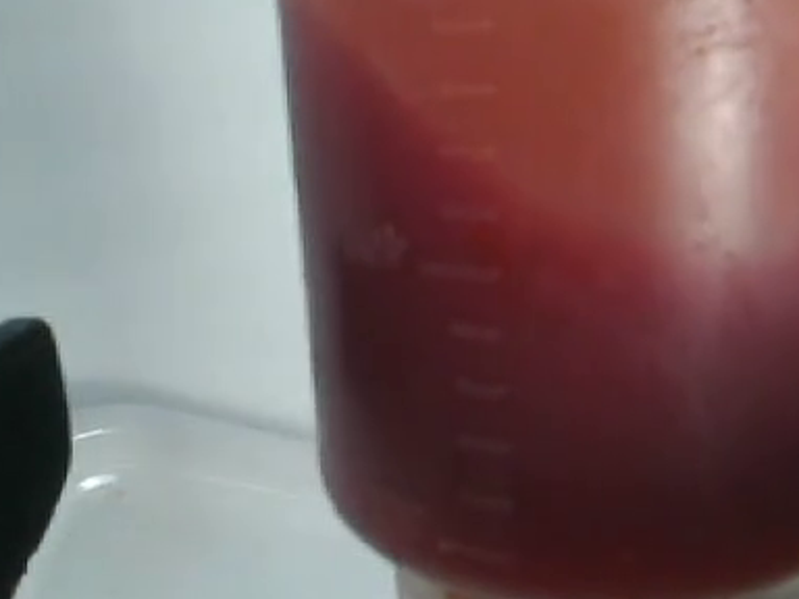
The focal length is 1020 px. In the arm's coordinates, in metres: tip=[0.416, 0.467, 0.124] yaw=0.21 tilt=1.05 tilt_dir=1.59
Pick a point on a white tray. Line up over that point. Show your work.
White tray: pixel (198, 577)
Spot straight below the gripper: (480, 451)
Offset right in the picture ≈ -0.017 m
Offset up in the picture ≈ 0.023 m (measured in the arm's xy plane; from this camera angle, the point appears below the landing spot)
Picture right, in the arm's axes = (cos(yaw), sin(yaw)) = (cos(0.21), sin(0.21)) = (0.978, 0.208)
Picture up, in the arm's axes = (-sin(yaw), cos(yaw)) = (-0.208, 0.978)
Move = offset right × picture right + offset up × picture up = -0.017 × (0.978, 0.208) + 0.023 × (-0.208, 0.978) = (-0.021, 0.019) m
Target = tip + move = (0.416, 0.467) + (-0.021, 0.019) = (0.395, 0.486) m
Length of the move = √((-0.021)² + 0.019²) = 0.028 m
Already lined up (within 0.02 m)? 0.028 ≥ 0.02, so no
